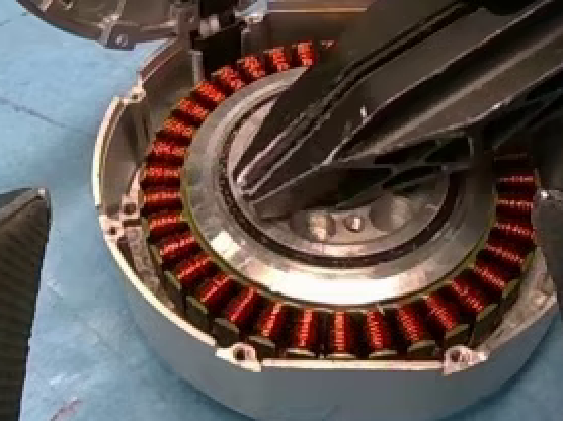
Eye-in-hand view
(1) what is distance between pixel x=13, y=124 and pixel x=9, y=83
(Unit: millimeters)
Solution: 15 mm
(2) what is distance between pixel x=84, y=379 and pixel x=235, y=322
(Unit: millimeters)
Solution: 41 mm
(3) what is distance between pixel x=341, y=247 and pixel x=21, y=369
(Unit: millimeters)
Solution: 60 mm
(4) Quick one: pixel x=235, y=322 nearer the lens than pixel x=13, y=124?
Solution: yes
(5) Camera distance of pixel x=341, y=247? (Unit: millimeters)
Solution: 138 mm
